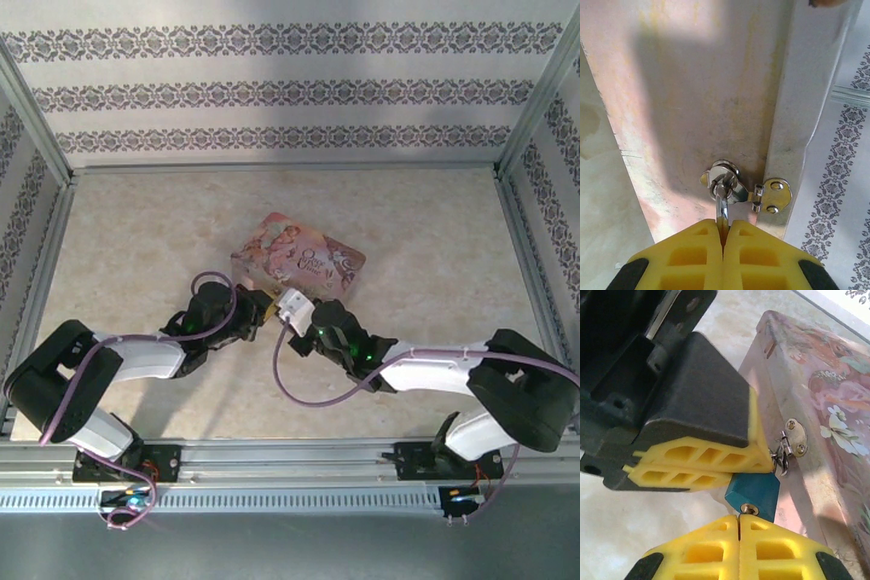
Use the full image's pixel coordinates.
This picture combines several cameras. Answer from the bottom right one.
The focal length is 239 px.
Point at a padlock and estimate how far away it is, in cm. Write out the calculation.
Position in the image: (754, 493)
Opposite edges: (727, 490), (777, 498)
Size in pixels = √((777 - 727)² + (498 - 490)²) = 51 px
Real size ≈ 2.4 cm
Distance from the camera = focal length · real size / size in pixels = 239 · 2.4 / 51 = 11.2 cm
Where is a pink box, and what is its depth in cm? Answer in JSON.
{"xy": [856, 447], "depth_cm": 13.2}
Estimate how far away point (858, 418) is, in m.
0.151
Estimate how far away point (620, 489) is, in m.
0.095
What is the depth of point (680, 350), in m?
0.095
